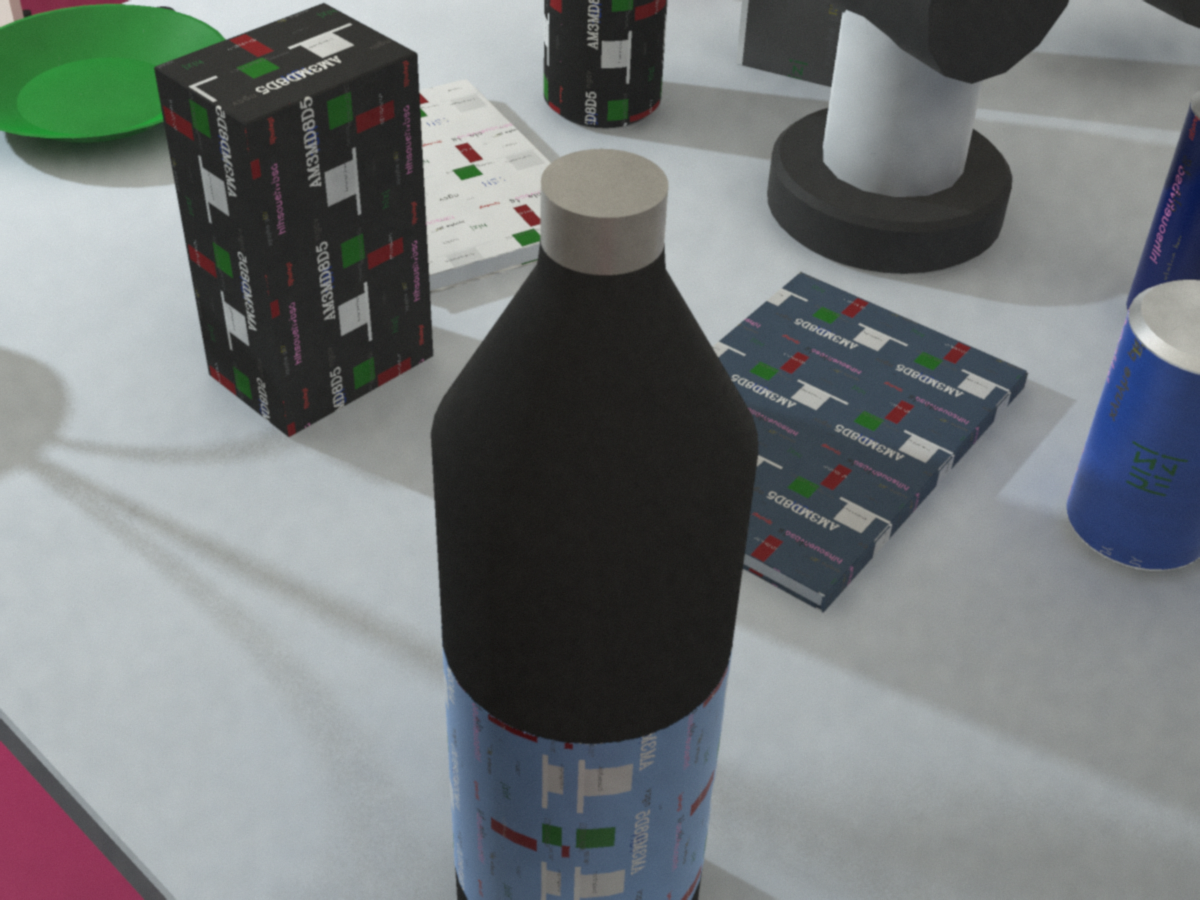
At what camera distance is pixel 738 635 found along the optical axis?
66.8 cm

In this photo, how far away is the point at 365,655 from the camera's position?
65.3cm

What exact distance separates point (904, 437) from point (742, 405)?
36.2 cm

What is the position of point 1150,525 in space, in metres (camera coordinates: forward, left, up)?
(0.682, -0.245, -0.034)

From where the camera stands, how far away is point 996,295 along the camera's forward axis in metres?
0.862

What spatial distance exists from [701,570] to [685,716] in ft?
0.198

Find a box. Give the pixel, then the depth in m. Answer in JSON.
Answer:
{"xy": [302, 210], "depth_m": 0.685}

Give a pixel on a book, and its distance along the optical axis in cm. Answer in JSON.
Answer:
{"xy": [849, 427], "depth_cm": 75.7}

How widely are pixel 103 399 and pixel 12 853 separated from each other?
3.317 feet

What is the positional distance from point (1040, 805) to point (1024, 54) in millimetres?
413

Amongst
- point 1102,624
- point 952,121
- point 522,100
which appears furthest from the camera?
point 522,100

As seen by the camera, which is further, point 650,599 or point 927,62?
point 927,62

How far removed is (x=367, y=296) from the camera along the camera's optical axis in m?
0.744

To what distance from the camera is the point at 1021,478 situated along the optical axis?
74.9 cm

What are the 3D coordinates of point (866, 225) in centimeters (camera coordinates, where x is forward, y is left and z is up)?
(85.4, -14.8, 12.5)

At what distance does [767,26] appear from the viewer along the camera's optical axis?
3.368ft

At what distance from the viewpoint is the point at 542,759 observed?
0.438m

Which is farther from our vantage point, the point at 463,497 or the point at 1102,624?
the point at 1102,624

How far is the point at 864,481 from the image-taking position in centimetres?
72.8
